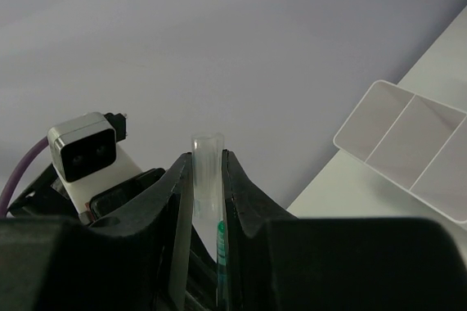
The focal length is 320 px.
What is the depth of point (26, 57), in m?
0.549
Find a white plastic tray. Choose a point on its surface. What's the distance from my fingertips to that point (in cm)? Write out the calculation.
Where the fingertips would meet: pixel (208, 158), depth: about 14.9 cm
White plastic tray: pixel (420, 142), depth: about 36.0 cm
Forward = object depth - fingertip depth = 36.0 - 14.9 = 21.1 cm
Right of the fingertips: about 23.1 cm
Down from the fingertips: about 1.0 cm
Straight-line distance = sqrt(forward^2 + right^2 + down^2) = sqrt(21.1^2 + 23.1^2 + 1.0^2) = 31.3 cm
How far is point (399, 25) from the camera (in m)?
0.565
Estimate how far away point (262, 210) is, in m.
0.082
